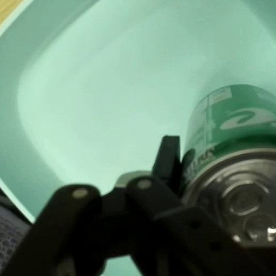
Q1. Which has more distance from the camera: the surface at column 84, row 120 or the surface at column 202, row 227? Answer in a sentence.
A1. The surface at column 84, row 120 is further.

Q2. What's the distance to the surface at column 85, row 141 from the camera position? Answer in cm. Answer in a sentence.
A2. I'd estimate 25.0 cm.

Q3. By how much does the camera's distance to the surface at column 146, row 58 exceed its distance to the surface at column 167, row 161? Answer in cm. Tell me briefly.
A3. 8.1 cm more distance.

Q4. Roughly how far is the surface at column 202, row 227 from the surface at column 146, row 58 in the actual scene? Answer in cm. Tell me briefly.
A4. Around 15.0 cm, point to point.

Q5. how far is the surface at column 237, row 167 from the surface at column 85, row 141 in real life
Answer in cm. Answer in a sentence.
A5. I'd say 13.8 cm.

Q6. Check whether the surface at column 189, row 12 lies at a greater depth than the surface at column 237, row 167. (Y/N)
A6. Y.

